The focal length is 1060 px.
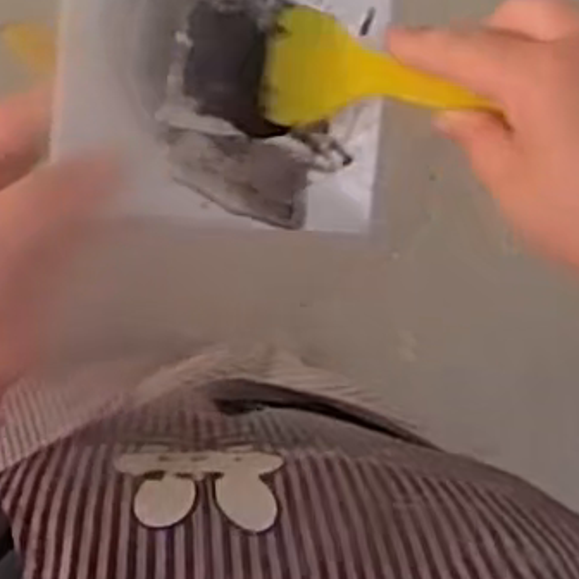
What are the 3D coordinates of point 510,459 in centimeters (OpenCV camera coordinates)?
(28.6, 22.0, 140.7)

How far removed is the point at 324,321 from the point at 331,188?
7.12 inches

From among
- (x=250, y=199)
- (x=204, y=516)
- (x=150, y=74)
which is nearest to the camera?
(x=204, y=516)

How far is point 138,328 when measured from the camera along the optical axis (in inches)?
56.27

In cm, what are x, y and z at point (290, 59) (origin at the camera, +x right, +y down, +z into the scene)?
(0.0, -9.4, 43.5)

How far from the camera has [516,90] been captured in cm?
37.5

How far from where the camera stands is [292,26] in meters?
0.432

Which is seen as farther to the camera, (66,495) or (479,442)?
(479,442)

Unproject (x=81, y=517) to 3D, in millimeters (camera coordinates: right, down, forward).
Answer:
(-69, 76, 351)

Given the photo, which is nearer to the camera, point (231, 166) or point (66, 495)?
point (66, 495)

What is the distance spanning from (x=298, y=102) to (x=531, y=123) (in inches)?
4.17

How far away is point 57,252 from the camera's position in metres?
0.407

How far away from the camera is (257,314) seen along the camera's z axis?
1455 mm

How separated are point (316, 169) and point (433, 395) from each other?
39.55 inches

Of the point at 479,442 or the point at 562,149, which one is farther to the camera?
the point at 479,442

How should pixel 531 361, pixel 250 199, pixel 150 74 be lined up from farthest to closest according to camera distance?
pixel 531 361 → pixel 250 199 → pixel 150 74

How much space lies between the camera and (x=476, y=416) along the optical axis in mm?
1423

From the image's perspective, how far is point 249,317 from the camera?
1.457m

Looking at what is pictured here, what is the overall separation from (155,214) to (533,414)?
1.042 meters

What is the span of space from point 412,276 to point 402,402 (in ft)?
0.580

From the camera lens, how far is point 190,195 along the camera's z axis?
0.426 metres

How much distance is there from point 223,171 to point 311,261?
0.994 meters

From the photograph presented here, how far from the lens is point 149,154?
413 mm
